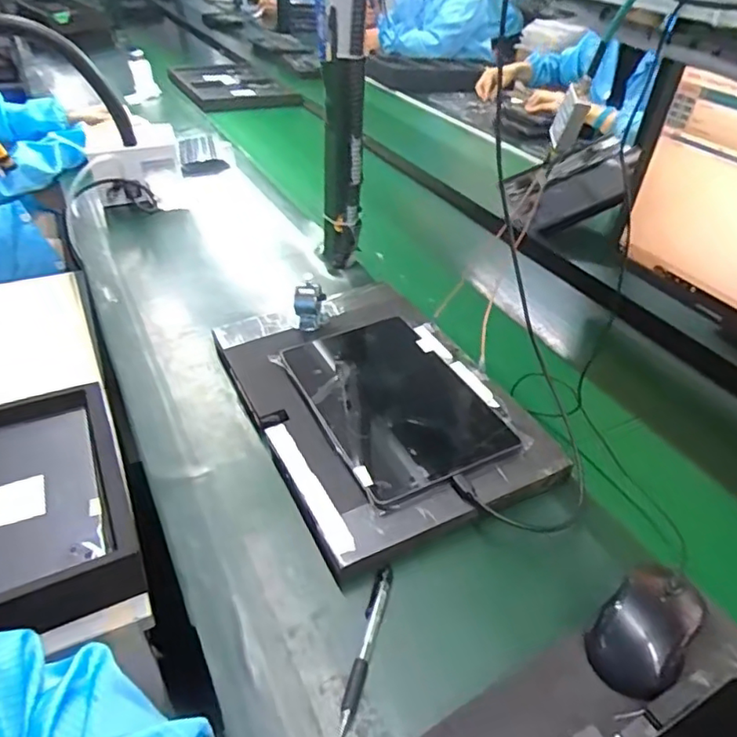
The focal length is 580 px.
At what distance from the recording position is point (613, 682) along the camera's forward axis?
0.41 meters

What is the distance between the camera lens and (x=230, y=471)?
0.59 m

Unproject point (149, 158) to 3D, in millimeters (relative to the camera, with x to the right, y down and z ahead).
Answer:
(-381, -365, 1008)

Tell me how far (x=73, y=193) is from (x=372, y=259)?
21.11 inches

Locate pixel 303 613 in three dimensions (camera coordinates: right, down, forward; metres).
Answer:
(-0.054, 0.204, 0.482)

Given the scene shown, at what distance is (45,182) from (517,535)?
42.01 inches

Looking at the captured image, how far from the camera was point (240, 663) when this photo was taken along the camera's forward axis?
0.45m

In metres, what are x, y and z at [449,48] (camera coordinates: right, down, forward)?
(0.300, -1.184, 2.144)

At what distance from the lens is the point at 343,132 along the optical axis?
0.77m

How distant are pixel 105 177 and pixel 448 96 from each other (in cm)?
110.3

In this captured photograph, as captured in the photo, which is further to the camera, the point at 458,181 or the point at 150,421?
the point at 458,181

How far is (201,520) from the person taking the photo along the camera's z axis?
1.779 ft

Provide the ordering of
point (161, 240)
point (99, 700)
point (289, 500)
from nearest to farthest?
point (99, 700), point (289, 500), point (161, 240)

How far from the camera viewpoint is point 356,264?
35.74 inches

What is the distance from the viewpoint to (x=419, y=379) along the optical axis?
651 mm

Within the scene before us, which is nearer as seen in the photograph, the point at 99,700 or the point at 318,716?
the point at 99,700

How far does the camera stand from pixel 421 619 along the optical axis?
1.684ft

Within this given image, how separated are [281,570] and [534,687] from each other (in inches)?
8.87

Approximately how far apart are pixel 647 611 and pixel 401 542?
196 millimetres

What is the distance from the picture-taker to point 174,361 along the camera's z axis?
2.370 ft

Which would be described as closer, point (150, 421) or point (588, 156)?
point (150, 421)

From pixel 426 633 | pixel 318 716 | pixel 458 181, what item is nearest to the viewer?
pixel 318 716

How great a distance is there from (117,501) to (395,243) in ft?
2.03
